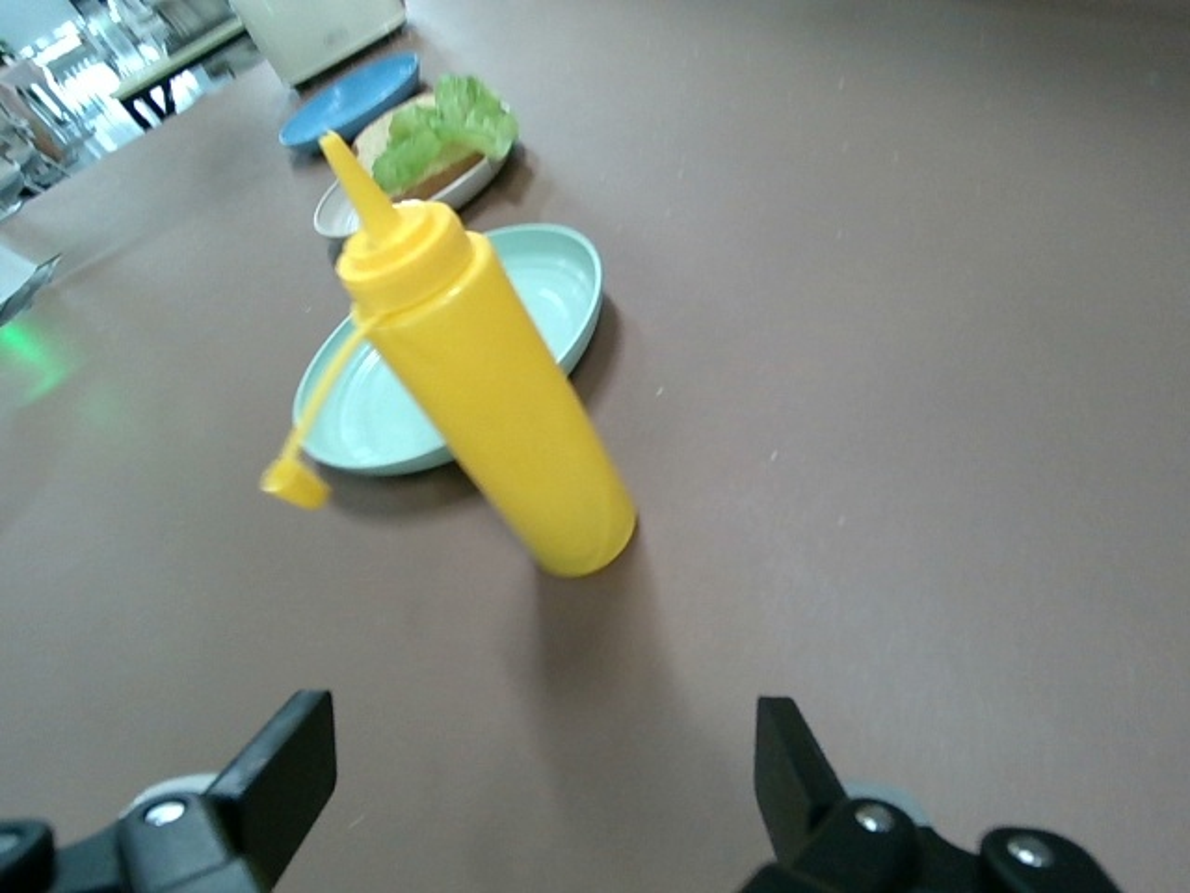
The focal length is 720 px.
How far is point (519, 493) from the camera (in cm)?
25.3
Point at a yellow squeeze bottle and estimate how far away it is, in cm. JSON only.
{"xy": [439, 311], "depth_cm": 20.1}
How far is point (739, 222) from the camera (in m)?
0.419
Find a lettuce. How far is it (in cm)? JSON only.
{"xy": [469, 119], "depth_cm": 59.5}
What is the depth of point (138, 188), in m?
1.124
